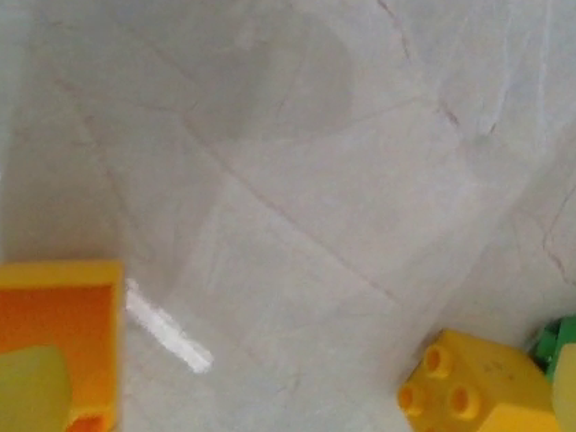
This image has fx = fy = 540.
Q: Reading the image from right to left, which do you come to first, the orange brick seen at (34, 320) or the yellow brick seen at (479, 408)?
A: the yellow brick
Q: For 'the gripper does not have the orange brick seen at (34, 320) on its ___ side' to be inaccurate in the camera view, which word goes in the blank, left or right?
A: left
